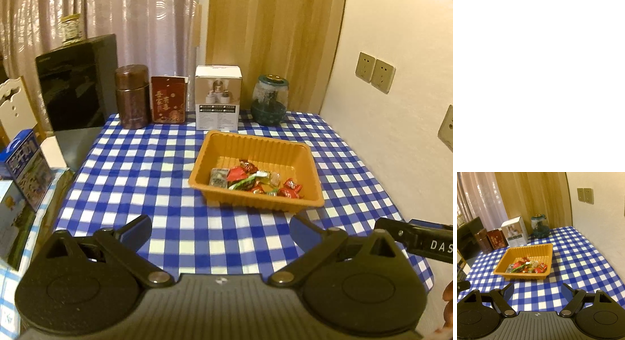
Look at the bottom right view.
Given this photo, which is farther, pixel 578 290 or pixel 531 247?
pixel 531 247

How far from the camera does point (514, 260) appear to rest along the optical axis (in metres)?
0.579

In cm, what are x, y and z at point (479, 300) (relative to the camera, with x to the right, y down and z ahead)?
(-4.9, 3.5, 6.0)

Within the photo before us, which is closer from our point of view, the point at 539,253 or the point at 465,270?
the point at 539,253

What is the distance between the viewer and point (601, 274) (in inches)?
14.50

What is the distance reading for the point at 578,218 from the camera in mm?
645

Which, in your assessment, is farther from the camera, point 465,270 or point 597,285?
point 465,270

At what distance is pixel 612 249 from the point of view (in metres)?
0.364

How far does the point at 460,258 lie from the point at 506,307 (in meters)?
1.833

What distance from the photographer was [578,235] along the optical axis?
0.657m

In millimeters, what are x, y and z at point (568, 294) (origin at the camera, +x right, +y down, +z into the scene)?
(31, 43, 99)

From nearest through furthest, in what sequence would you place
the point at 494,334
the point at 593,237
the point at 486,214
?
the point at 494,334
the point at 593,237
the point at 486,214

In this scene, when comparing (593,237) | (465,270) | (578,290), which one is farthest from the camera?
(465,270)

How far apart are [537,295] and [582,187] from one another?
0.634 m

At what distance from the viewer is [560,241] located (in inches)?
25.02

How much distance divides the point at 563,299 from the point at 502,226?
57.9 cm

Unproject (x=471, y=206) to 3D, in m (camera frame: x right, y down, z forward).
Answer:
(-1.181, -0.885, 1.183)

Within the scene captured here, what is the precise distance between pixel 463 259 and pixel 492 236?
48.15 inches

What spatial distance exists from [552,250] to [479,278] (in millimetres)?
469

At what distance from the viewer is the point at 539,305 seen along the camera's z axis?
1.062 ft

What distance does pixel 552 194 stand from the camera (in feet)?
2.058

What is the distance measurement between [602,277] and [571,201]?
0.612 metres

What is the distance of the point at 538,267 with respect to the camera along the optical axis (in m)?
0.449
